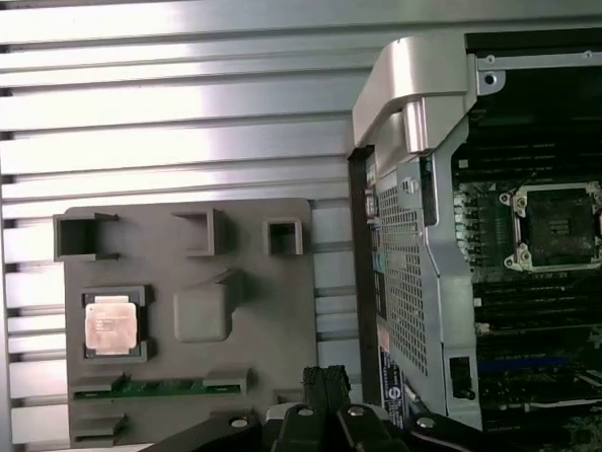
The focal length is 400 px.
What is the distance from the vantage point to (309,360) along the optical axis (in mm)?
353

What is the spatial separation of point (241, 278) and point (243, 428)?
248mm

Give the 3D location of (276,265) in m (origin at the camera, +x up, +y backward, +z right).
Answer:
(-0.034, -0.354, -0.022)

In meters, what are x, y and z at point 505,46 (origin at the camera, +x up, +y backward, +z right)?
(0.089, -0.198, 0.101)

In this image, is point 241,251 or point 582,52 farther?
point 241,251

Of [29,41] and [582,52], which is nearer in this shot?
[582,52]

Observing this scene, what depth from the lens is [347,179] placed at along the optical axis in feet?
1.193

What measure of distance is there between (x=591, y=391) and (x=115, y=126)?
1.424 ft

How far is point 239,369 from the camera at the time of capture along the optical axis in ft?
1.143

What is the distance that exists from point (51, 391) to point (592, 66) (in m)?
0.459

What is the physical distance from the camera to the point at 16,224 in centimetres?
35.8

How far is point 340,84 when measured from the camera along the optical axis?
36.6cm

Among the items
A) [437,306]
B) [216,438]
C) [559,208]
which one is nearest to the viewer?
[216,438]

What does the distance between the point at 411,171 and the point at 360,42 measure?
21.2cm

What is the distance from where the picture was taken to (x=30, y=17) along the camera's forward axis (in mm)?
360

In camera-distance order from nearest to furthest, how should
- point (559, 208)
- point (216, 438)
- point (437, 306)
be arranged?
point (216, 438), point (437, 306), point (559, 208)

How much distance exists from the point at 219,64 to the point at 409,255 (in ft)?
0.817

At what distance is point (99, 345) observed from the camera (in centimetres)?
33.2

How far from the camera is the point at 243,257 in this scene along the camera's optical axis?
35.3 cm

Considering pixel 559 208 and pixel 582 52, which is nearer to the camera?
pixel 582 52

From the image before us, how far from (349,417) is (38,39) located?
41.9 centimetres

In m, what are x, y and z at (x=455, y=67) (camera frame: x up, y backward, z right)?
(0.078, -0.196, 0.076)

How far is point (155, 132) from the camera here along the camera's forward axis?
36.1 cm
